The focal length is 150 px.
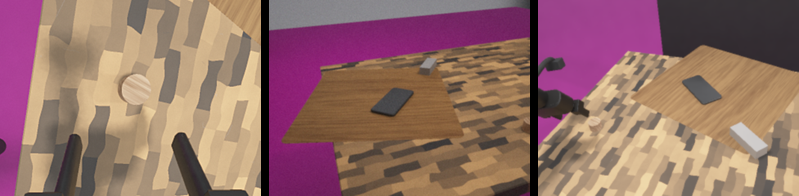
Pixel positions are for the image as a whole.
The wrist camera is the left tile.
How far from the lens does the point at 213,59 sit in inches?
9.09

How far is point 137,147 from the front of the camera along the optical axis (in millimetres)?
207

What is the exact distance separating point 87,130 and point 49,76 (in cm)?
7.9

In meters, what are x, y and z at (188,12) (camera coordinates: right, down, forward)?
(0.072, -0.107, 0.216)

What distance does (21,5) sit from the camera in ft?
2.310

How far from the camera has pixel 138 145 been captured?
20.7 cm

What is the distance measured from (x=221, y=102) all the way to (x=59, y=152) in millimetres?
234

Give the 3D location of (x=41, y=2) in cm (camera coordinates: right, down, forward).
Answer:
(-42.8, -45.3, 72.9)

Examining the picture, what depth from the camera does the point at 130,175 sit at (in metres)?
0.206

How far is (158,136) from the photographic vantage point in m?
0.215

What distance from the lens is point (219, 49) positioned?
0.763 ft

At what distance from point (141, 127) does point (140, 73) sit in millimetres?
71

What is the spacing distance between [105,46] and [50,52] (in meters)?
0.063

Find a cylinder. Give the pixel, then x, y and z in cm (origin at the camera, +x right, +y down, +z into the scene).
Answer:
[135,89], at (0.4, -0.9, 17.8)

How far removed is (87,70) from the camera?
18.3 cm
